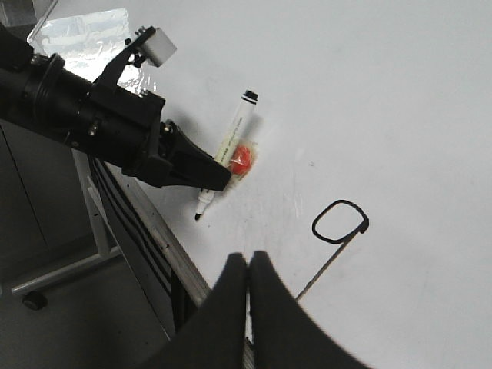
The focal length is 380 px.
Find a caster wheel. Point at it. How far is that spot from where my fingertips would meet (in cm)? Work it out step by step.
Where the fingertips would meet: pixel (251, 278), depth ≈ 11.7 cm
Caster wheel: pixel (34, 300), depth ≈ 125.1 cm
Ahead = object depth − fingertip depth = 125.1 − 11.7 = 113.4 cm
Right of the fingertips ≈ -70.6 cm
Down from the fingertips ≈ 37.6 cm
Straight-line distance = √(ahead² + right² + down²) = √(113.4² + (-70.6)² + 37.6²) = 138.8 cm
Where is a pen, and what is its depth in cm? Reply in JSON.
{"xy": [250, 98], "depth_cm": 36.0}
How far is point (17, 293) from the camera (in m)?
1.259
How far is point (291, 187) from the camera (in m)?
0.338
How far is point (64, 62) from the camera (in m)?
0.288
